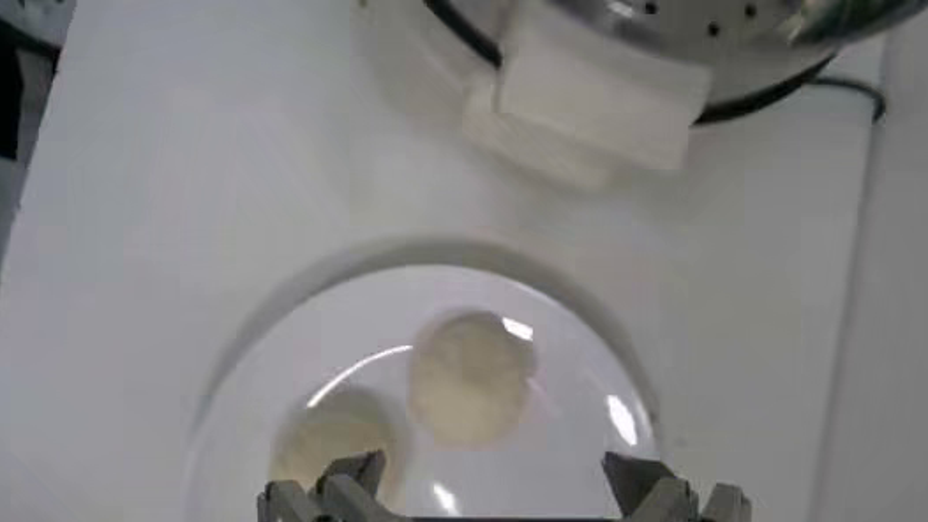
object width the bun	8.5 cm
